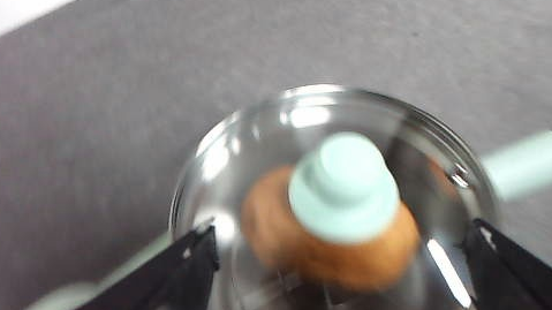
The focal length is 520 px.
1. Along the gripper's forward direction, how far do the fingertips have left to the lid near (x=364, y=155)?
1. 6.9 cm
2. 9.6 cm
2. 9.6 cm
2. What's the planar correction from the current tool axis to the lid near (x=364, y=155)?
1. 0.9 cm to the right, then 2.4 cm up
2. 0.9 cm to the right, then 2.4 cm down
2. 0.9 cm to the right, then 2.4 cm down
